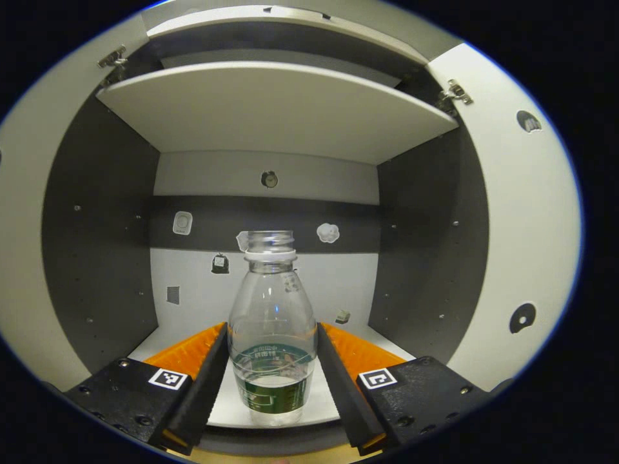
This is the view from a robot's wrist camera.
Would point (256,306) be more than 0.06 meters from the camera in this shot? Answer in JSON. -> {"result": true}
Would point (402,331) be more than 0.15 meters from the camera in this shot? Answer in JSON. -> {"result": true}
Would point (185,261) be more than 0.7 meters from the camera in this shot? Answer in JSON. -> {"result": false}
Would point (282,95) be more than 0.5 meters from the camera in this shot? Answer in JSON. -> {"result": false}
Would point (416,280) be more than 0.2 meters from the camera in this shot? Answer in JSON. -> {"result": true}
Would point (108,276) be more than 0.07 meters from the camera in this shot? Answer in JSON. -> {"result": true}
